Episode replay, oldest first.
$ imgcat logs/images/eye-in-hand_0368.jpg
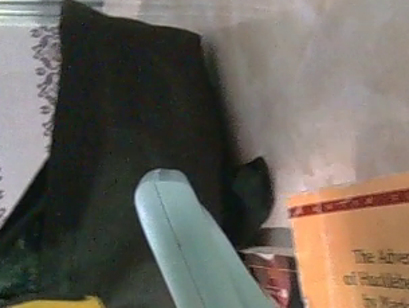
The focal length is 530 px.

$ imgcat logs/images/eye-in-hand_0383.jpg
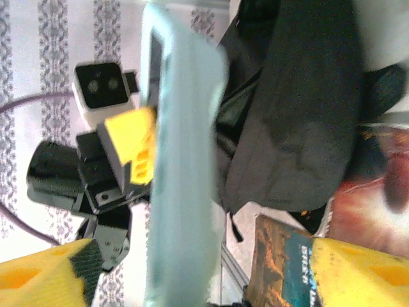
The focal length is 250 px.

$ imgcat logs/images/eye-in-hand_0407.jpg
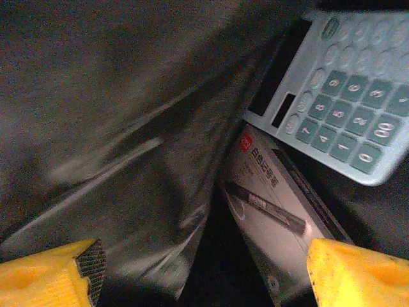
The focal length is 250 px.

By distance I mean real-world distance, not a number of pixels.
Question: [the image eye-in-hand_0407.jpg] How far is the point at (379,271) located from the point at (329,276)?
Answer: Around 1.4 cm, point to point.

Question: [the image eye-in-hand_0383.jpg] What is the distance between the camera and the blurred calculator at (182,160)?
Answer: 8.1 cm from the camera.

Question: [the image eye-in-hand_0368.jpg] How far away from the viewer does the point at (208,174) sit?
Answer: The depth is 31.8 cm.

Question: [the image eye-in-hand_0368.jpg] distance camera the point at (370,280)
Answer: Depth: 17.4 cm.

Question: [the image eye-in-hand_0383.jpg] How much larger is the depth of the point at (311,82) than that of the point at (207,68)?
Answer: 12.2 cm behind.

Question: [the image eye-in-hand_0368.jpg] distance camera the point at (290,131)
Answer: It's roughly 27.4 cm from the lens.

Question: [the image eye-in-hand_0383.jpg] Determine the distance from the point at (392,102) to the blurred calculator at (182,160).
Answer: Estimated: 22.7 cm.

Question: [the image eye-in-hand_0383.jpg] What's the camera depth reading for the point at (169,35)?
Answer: Roughly 10.7 cm.

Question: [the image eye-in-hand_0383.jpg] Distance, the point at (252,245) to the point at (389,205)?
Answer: Best guess: 37.1 cm.

